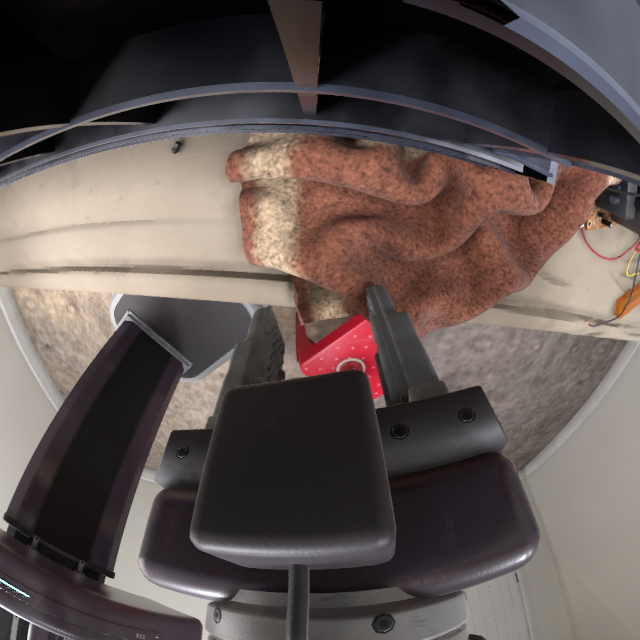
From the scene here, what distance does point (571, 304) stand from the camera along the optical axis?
0.639 feet

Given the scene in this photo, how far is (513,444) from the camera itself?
68.25 inches

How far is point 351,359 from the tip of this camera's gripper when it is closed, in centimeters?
62.0

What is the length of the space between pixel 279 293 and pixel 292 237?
49mm

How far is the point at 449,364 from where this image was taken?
46.84 inches

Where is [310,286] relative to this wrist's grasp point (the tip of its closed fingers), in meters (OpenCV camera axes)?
(-0.007, -0.019, 0.012)

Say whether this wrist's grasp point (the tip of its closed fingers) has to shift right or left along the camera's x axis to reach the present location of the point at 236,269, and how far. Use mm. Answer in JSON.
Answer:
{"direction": "left", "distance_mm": 57}

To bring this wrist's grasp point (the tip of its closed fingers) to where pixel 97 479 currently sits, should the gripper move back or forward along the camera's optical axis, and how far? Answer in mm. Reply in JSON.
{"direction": "forward", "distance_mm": 239}

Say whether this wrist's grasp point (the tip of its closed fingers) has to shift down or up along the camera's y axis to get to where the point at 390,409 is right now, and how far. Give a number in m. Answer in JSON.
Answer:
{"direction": "down", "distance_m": 0.025}

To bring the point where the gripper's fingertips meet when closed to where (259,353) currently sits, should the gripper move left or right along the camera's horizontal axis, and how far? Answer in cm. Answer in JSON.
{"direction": "left", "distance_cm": 2.8}

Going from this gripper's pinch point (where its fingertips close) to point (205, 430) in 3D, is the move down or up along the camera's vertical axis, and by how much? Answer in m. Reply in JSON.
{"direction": "down", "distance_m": 0.034}

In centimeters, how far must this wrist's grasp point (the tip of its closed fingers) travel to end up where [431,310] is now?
6.8

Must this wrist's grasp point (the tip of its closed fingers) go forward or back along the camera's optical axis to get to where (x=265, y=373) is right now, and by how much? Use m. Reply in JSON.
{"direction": "back", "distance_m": 0.045}

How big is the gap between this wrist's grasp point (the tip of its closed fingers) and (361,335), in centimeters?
57.4

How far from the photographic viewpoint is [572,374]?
4.321 ft

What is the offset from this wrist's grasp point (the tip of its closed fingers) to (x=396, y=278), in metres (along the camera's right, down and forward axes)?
(0.045, -0.024, 0.012)

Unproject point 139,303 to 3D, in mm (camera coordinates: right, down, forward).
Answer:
(-515, -47, 701)

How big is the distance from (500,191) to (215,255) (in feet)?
0.54

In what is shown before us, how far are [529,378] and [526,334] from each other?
1.246 feet

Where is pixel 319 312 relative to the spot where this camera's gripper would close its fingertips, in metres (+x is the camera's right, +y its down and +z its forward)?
(-0.002, -0.004, 0.029)
